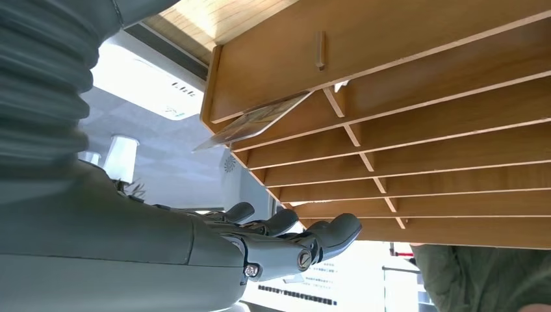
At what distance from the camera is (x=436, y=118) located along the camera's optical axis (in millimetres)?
160

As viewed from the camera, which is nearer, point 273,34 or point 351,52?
point 351,52

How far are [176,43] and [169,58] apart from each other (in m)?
0.02

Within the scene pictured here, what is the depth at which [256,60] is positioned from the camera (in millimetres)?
201

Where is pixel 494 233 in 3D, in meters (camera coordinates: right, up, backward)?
(0.163, -0.058, -0.214)

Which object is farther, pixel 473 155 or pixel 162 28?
pixel 162 28

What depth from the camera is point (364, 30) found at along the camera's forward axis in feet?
0.48

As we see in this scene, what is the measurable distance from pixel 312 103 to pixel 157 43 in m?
0.13

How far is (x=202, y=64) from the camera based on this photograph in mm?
259

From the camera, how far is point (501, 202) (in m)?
0.19

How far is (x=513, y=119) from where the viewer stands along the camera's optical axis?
0.446ft

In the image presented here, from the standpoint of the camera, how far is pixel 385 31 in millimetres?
138

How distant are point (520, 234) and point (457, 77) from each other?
0.15 m

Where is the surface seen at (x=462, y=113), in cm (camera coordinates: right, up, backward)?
(9.8, 2.2, -15.1)

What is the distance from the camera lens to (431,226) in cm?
24.2

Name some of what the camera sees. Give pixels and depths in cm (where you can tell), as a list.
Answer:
- card (249,123)
- rack (422,97): 14.4 cm

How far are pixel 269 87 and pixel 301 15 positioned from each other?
0.162 feet

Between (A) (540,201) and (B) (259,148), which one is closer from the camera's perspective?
(A) (540,201)
